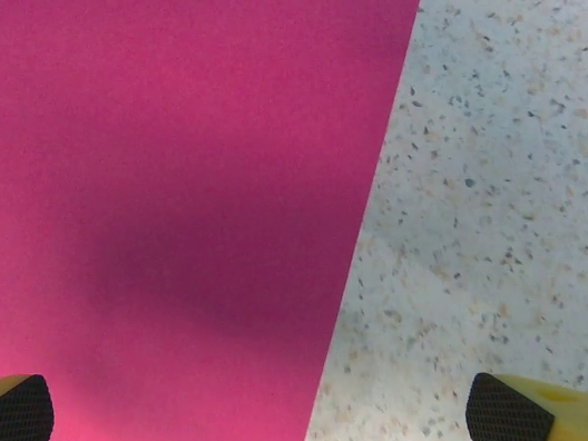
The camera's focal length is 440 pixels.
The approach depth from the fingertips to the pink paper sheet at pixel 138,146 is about 64 millimetres.
